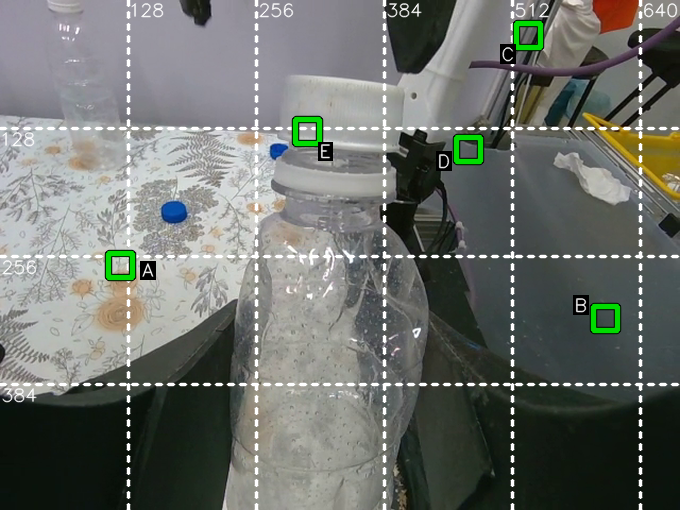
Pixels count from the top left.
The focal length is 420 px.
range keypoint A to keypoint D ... 23.4 inches
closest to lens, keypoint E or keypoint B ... Keypoint E
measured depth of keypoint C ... 25.6 inches
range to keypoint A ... 17.8 inches
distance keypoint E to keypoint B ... 21.0 inches
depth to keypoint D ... 29.3 inches
